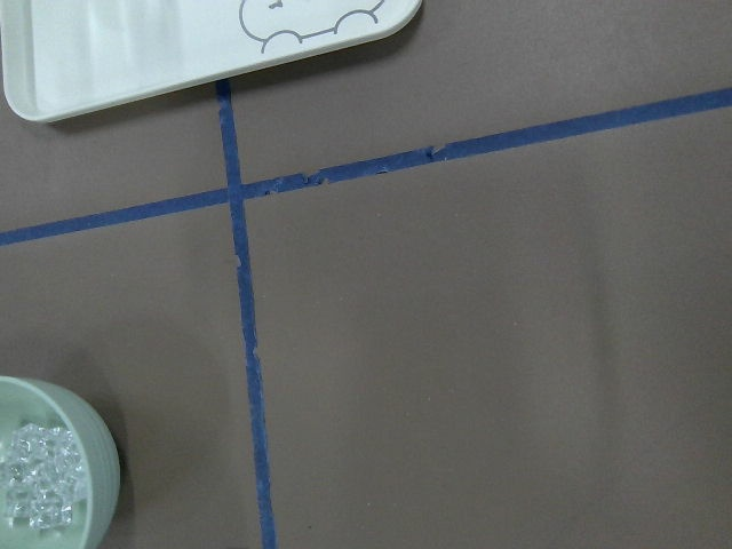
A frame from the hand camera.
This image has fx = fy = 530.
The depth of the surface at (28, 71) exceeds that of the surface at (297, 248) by 6 centimeters.
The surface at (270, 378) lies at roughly 34 centimeters from the camera.
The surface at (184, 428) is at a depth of 35 centimeters.
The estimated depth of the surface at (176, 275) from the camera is 36 centimeters.
